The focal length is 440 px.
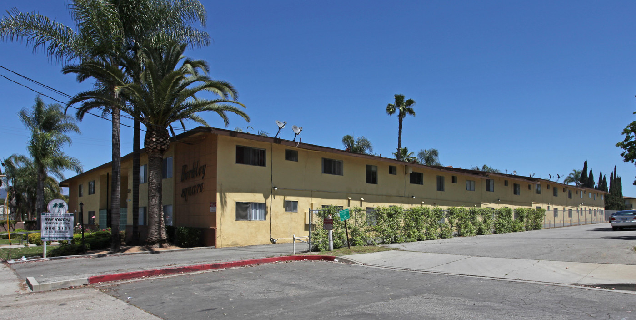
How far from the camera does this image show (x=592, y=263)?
38.7 ft

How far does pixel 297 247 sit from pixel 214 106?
284 inches

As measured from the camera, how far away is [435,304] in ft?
25.2

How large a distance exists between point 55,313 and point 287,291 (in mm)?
4230

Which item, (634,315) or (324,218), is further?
(324,218)

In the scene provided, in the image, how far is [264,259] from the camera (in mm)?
14469

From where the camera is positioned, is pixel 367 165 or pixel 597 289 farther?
pixel 367 165

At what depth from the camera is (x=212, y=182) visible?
2036 cm

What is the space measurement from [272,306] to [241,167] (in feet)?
45.4

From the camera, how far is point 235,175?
20.9 m

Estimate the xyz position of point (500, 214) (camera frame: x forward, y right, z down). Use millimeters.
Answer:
(27422, 11357, 3398)

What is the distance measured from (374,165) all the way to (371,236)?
10.2m

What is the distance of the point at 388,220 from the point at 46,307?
1333 centimetres

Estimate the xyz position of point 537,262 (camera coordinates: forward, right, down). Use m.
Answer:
(12.47, 6.22, 2.91)

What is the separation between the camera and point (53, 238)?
17188 mm

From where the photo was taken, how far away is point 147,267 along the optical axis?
1305cm

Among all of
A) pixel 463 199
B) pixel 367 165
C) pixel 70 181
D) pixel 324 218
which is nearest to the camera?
pixel 324 218

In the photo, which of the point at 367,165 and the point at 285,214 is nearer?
the point at 285,214

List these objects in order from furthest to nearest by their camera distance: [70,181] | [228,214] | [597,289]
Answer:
1. [70,181]
2. [228,214]
3. [597,289]

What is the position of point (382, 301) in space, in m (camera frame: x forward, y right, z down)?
(8.04, 1.18, 2.57)

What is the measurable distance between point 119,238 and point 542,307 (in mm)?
16990

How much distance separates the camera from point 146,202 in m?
27.3

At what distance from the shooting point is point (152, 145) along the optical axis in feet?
62.6
